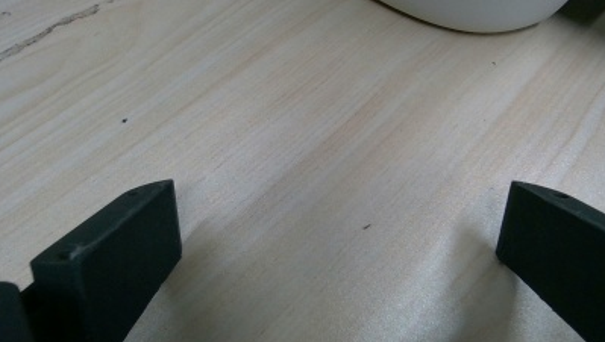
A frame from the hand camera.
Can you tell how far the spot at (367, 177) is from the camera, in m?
0.105 meters.
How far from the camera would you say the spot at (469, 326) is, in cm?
8.5 centimeters.
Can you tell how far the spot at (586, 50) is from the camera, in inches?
5.1 inches.
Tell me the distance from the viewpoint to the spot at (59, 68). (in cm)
12.8 centimeters.
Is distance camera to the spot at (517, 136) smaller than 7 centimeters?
No.
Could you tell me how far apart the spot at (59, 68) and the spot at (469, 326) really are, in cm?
16.6 centimeters.
